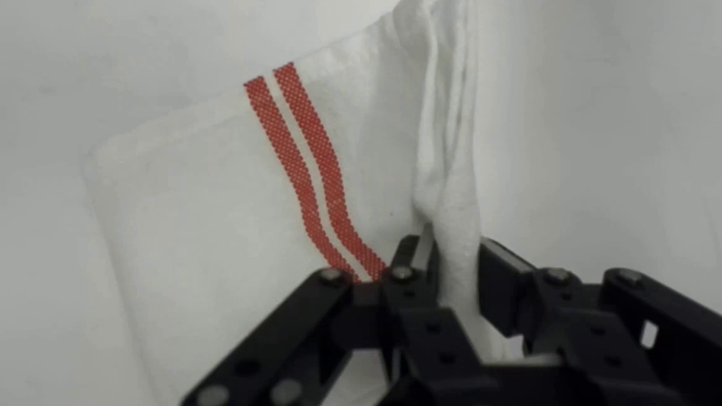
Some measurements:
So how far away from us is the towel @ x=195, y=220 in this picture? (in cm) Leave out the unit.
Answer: 22.7
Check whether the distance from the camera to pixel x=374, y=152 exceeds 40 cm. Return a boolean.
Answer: false
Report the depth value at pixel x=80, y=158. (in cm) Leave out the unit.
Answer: 24.5
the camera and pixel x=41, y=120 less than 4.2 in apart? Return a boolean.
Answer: false
